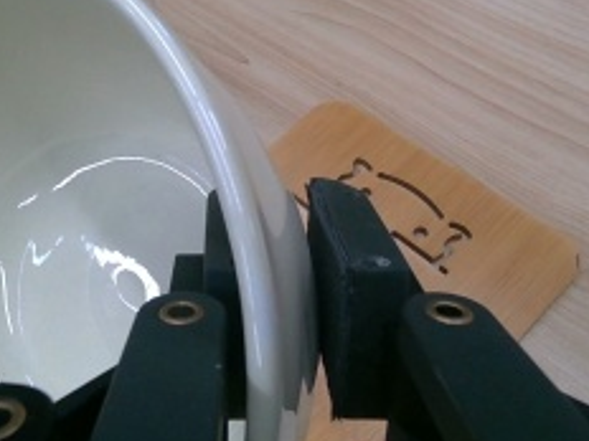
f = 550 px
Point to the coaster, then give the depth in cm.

(448, 242), 24.0 cm

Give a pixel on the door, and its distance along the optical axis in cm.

No door in this image

